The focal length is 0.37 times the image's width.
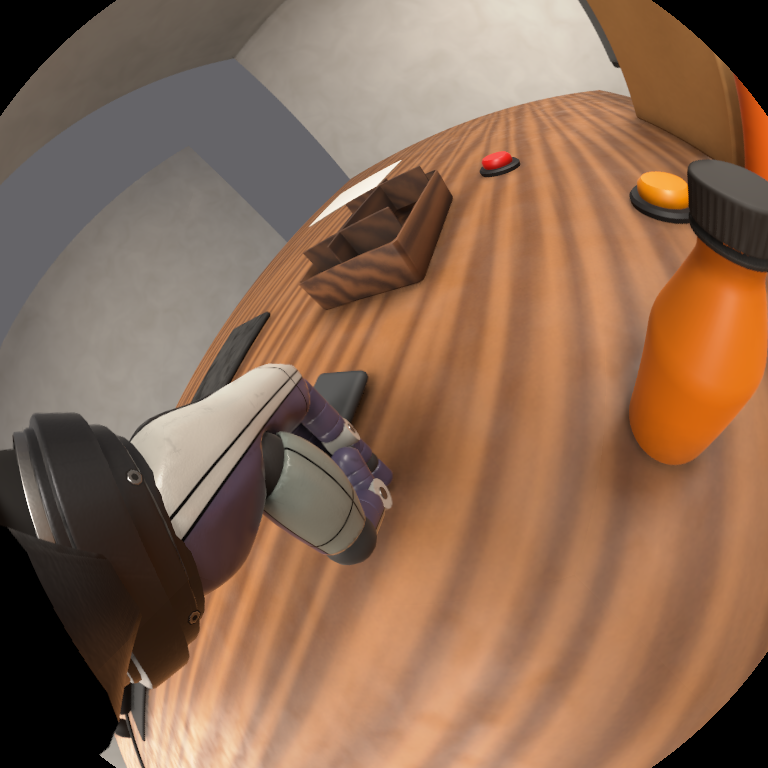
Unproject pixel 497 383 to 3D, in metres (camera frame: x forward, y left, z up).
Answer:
(0.166, -0.071, 0.000)

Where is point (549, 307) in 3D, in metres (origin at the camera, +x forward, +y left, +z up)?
(0.170, -0.116, 0.054)

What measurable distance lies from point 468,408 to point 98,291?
427.4cm

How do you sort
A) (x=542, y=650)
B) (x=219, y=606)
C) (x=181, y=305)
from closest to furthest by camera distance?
(x=542, y=650), (x=219, y=606), (x=181, y=305)

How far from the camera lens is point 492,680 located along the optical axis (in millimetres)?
72

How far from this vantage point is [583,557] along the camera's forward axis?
88 millimetres

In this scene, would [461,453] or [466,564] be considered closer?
[466,564]

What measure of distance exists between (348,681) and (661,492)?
0.199 meters

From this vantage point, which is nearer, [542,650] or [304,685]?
[542,650]

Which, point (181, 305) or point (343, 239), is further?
point (181, 305)

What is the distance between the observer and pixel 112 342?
232.0cm

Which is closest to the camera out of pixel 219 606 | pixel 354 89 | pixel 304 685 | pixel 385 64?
pixel 304 685

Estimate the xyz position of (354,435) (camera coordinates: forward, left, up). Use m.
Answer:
(0.144, 0.015, -0.027)

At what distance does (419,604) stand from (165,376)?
158.61 inches

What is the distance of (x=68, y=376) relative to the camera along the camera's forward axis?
1828 millimetres

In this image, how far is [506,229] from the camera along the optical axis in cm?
24.5

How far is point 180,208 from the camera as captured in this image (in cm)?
283.4

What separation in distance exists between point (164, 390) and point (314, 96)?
4.007 meters

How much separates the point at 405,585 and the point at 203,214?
4909 millimetres

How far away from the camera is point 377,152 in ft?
8.052

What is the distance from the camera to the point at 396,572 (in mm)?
135

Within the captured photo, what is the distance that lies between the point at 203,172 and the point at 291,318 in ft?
16.439

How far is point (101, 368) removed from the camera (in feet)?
7.243
